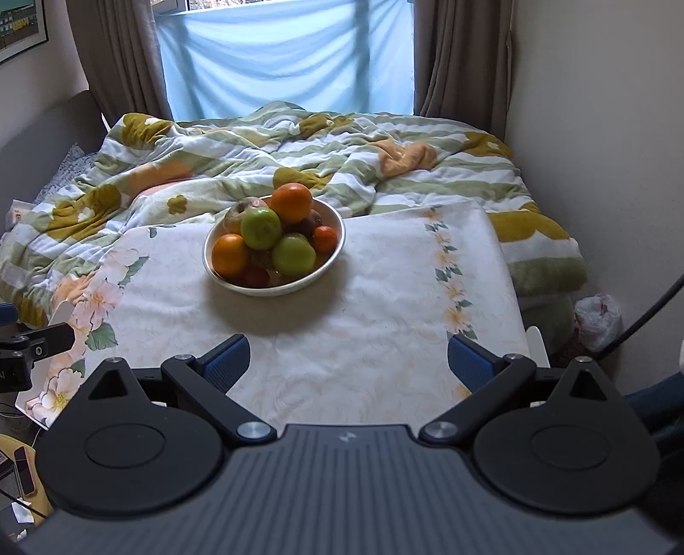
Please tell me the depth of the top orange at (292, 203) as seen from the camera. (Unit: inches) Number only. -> 15.1
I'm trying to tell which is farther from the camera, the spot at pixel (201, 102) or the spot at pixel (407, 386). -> spot at pixel (201, 102)
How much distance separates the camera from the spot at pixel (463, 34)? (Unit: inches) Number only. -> 40.8
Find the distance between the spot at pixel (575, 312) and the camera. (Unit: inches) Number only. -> 26.1
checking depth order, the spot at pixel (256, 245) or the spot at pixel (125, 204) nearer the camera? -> spot at pixel (256, 245)
